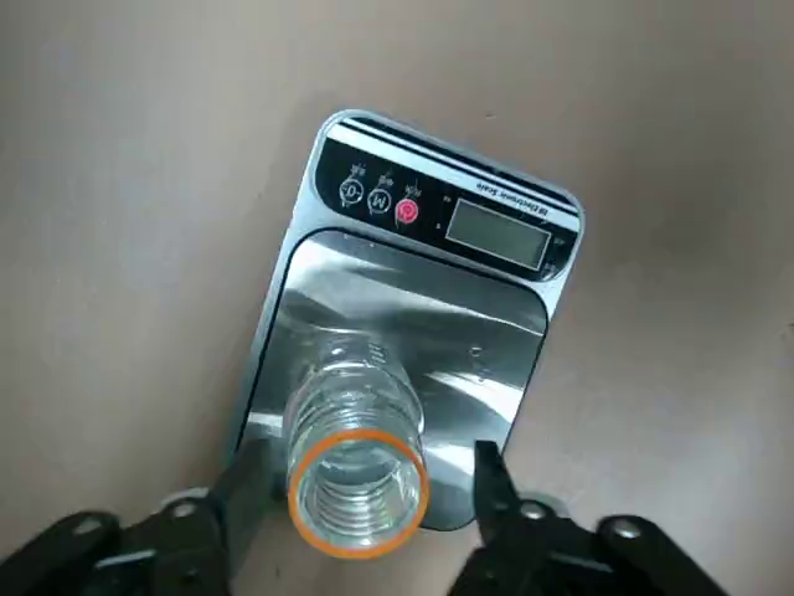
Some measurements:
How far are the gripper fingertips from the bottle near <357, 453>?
0.6 cm
